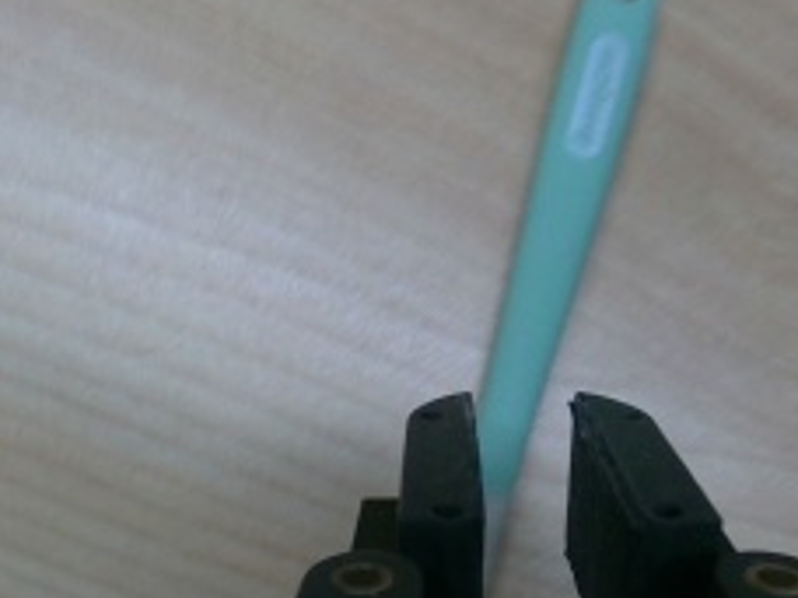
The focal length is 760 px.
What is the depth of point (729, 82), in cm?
14.7
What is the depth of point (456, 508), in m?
0.08
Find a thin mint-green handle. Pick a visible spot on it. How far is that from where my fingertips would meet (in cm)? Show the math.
Where the fingertips would meet: at (516, 467), depth ≈ 11.2 cm
Thin mint-green handle: at (610, 40), depth ≈ 14.2 cm
Forward = object depth - fingertip depth = 14.2 - 11.2 = 3.0 cm
Right of the fingertips ≈ 2.0 cm
Down from the fingertips ≈ -7.8 cm
Distance = sqrt(forward^2 + right^2 + down^2) = sqrt(3.0^2 + 2.0^2 + (-7.8)^2) = 8.6 cm
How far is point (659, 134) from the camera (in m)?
0.14
